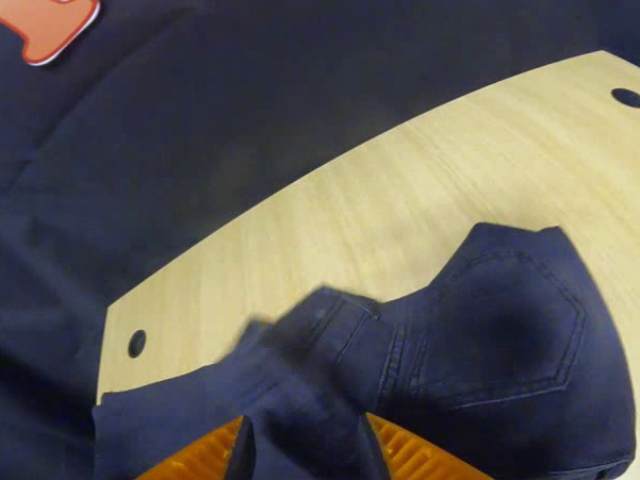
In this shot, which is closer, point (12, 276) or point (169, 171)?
point (169, 171)

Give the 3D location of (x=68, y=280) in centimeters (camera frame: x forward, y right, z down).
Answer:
(60.0, -55.3, 8.4)

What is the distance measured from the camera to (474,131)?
1.475 ft

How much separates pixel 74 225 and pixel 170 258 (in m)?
0.213

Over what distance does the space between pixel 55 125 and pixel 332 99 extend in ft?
1.227

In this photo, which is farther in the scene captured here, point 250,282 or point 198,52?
point 250,282

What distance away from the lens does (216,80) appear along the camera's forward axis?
0.358m

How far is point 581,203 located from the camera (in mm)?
307

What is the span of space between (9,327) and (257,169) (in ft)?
2.754

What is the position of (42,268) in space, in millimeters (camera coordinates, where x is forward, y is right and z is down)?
(546, -587, 48)

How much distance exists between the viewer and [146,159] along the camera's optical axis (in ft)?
1.396

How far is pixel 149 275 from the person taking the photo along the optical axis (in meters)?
0.664

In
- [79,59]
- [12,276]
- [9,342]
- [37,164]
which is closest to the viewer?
[79,59]

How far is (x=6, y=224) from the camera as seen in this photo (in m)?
0.426

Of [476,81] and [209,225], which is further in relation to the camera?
[209,225]

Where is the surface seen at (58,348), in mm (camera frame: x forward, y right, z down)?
(742, -777, 342)

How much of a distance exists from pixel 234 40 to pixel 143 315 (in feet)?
1.874

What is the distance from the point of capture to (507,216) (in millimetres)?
352

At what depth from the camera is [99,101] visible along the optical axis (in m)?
0.328

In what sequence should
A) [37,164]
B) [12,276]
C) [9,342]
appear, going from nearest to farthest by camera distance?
1. [37,164]
2. [12,276]
3. [9,342]

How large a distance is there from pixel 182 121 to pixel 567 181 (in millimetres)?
486

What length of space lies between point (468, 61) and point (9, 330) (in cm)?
122.4

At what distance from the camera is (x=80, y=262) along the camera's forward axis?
1.861 ft
